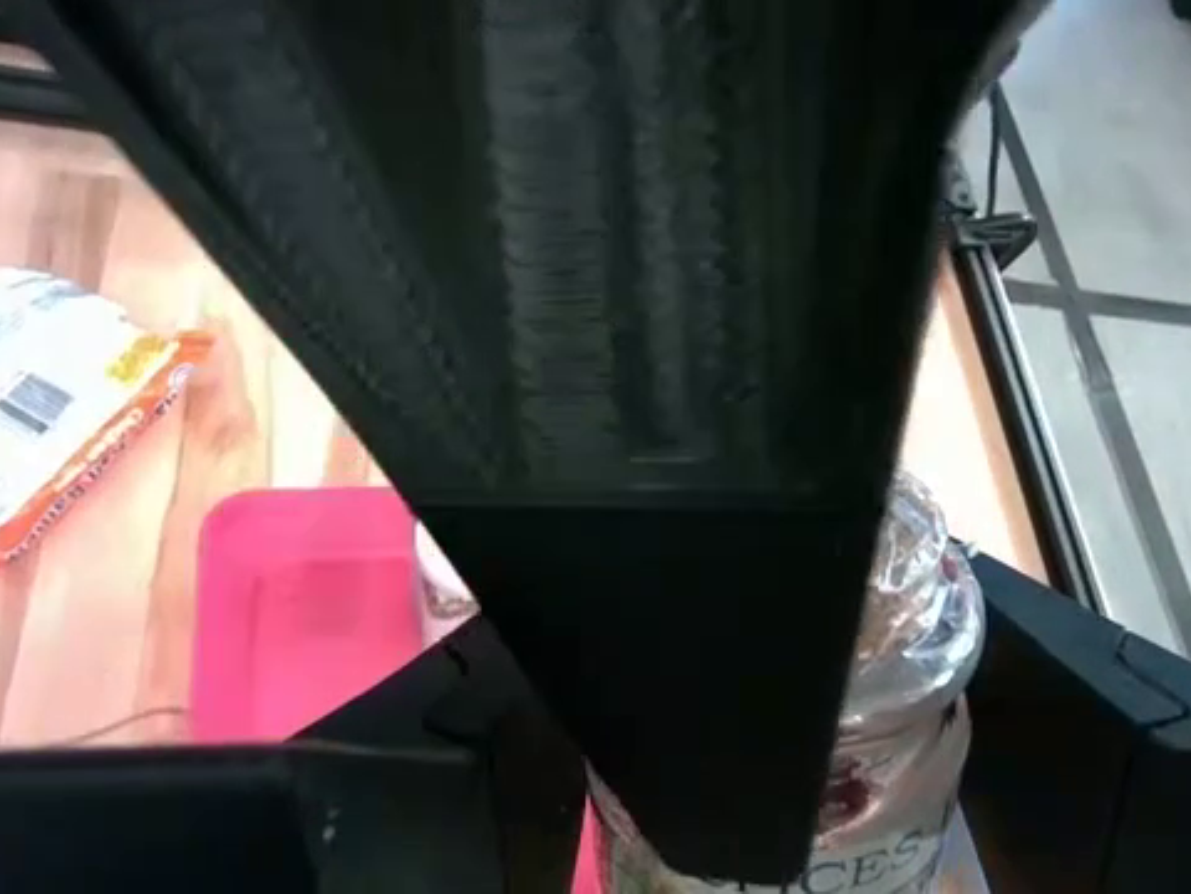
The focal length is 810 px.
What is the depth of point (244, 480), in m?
0.38
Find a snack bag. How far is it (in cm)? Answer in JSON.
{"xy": [40, 381], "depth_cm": 33.3}
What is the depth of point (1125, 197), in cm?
230.4
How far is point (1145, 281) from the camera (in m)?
2.15
